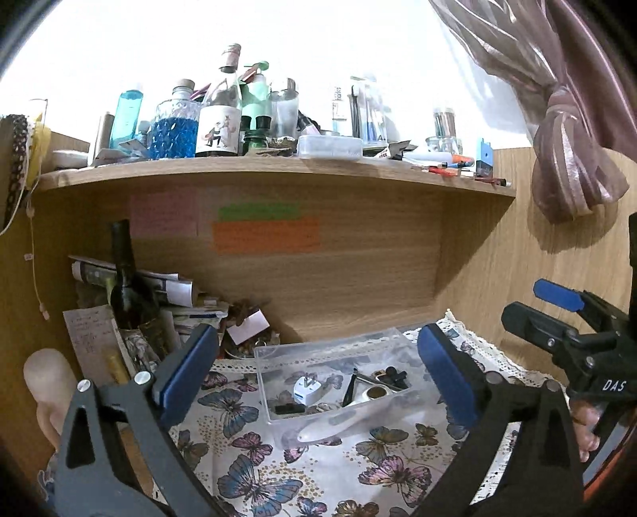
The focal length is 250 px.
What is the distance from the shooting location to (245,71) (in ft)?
1.039

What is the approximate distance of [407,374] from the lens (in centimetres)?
39.5

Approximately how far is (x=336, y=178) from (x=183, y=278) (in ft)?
0.852

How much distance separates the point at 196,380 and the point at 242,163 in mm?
197

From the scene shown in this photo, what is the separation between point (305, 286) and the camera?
1.641 feet

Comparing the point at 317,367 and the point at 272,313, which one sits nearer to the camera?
the point at 317,367

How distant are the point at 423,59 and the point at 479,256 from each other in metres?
0.548

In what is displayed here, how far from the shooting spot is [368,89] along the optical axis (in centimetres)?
39.9

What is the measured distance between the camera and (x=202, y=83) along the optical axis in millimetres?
354

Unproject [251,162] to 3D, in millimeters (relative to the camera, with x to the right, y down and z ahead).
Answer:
(-64, -91, 218)

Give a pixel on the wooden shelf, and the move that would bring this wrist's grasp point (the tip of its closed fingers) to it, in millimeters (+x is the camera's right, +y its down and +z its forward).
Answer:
[278,167], offset (-39, -124, 97)

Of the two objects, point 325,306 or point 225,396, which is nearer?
point 225,396

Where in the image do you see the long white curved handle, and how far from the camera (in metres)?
(342,423), 0.252 metres

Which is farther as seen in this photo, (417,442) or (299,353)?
(299,353)

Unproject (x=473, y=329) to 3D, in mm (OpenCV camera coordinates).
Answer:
(350, 164, 455)

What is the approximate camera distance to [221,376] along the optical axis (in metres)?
0.354

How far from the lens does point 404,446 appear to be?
0.792 feet

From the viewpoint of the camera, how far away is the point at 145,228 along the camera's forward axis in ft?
1.243

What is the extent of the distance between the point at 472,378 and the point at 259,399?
36.0cm
